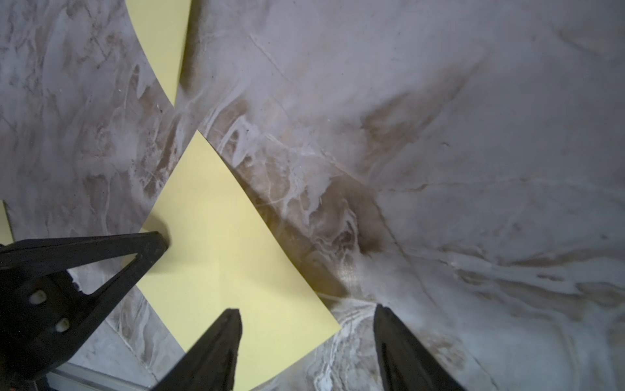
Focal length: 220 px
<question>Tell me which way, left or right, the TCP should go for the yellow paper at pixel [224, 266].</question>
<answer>Left</answer>
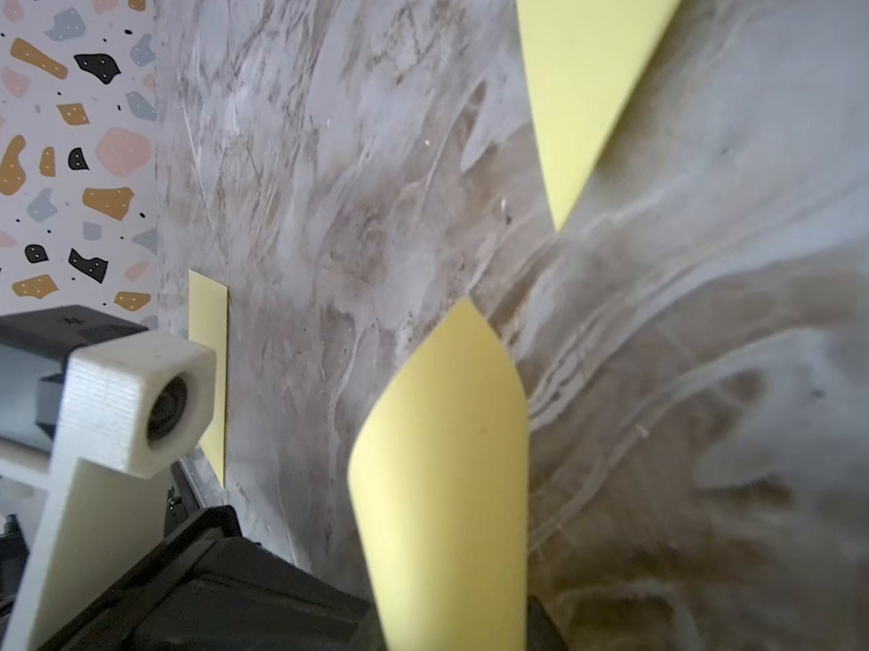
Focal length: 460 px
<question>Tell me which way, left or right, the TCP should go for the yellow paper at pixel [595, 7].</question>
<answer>Right</answer>
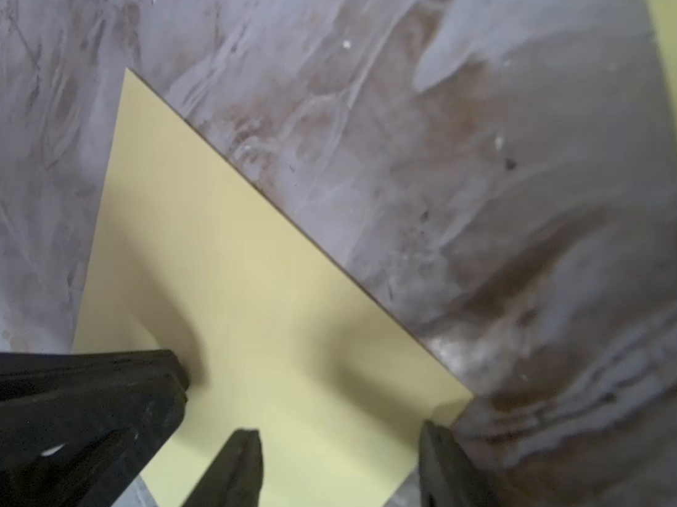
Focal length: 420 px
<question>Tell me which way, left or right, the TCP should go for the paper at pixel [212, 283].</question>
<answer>Left</answer>
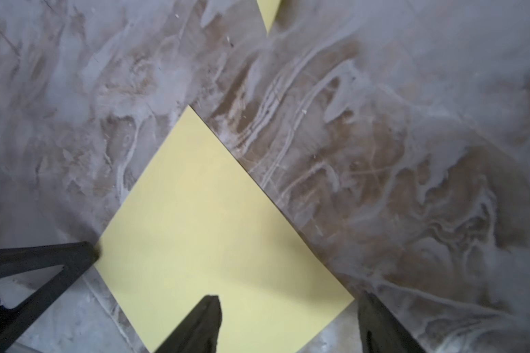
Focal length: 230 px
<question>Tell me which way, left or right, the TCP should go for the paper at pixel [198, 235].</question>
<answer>Left</answer>
